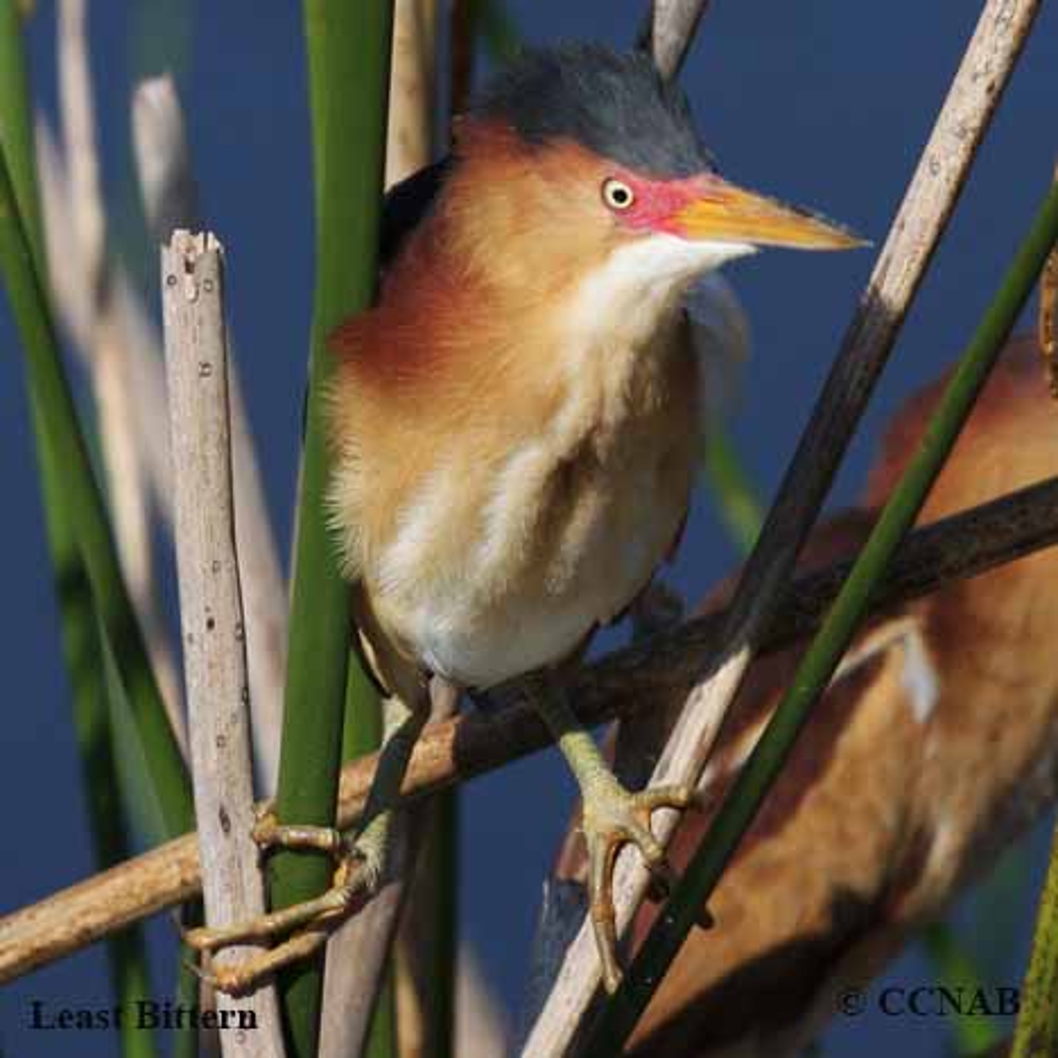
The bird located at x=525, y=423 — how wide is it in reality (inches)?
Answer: ~3.1 in
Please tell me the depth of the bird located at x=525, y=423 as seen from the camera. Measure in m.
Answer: ~0.749 m
